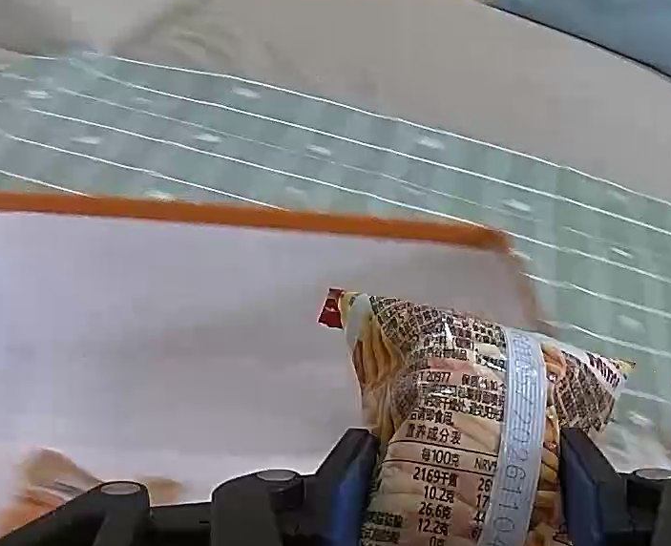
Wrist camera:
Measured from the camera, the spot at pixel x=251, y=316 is 395 mm away.
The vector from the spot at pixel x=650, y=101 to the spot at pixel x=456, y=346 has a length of 835 mm.
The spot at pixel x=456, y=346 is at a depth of 139 mm.
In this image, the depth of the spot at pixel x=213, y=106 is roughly 664 mm.
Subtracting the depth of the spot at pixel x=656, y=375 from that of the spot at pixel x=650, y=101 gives 373 mm.
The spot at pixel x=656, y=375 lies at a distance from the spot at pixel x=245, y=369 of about 287 mm.
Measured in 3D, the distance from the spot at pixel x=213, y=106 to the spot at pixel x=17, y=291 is 343 mm.
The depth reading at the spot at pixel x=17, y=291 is 370 mm.
